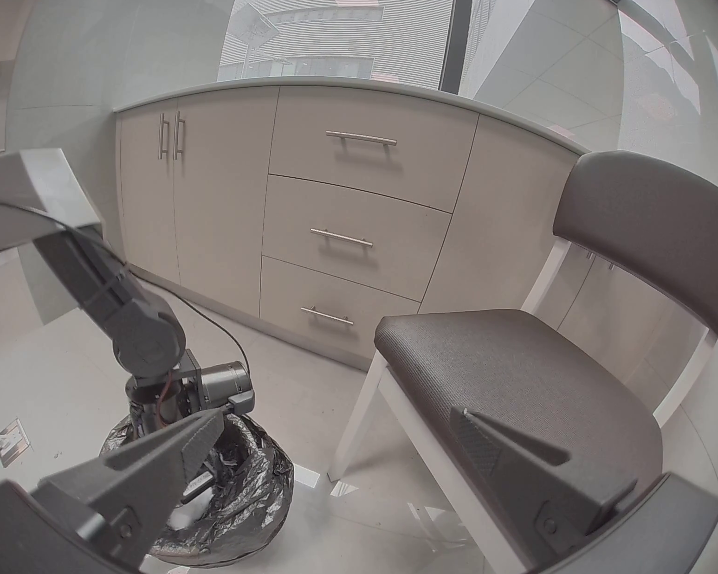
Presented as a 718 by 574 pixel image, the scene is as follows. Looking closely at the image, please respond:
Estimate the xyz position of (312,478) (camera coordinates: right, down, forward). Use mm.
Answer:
(-94, 430, 443)

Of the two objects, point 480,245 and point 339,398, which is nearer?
point 480,245

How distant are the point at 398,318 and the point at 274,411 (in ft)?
1.62

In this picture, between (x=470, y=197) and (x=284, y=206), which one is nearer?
(x=470, y=197)

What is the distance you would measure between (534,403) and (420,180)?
447 millimetres

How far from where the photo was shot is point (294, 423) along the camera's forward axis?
0.56 meters

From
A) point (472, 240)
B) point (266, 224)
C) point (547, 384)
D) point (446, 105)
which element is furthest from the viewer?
point (266, 224)

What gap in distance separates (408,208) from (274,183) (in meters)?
0.33

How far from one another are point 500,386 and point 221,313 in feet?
3.09

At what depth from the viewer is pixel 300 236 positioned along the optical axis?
59.6 centimetres

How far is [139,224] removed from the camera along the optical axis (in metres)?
0.71

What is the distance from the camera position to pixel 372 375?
1.024 feet

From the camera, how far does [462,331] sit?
28.0cm

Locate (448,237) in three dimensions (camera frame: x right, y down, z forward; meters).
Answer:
(0.200, -0.109, 0.521)

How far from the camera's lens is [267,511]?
20.6 cm

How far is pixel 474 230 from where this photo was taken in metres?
0.50

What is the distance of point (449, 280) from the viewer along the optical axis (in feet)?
1.83

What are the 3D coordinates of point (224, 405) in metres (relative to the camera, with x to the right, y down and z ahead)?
(-0.134, 0.121, 0.205)

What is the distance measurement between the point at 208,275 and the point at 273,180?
1.341 feet

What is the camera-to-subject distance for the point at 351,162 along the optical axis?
1.634 feet

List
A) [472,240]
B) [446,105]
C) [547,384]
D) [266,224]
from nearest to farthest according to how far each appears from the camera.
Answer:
1. [547,384]
2. [446,105]
3. [472,240]
4. [266,224]

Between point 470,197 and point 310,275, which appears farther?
point 310,275

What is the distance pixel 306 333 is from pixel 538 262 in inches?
25.62
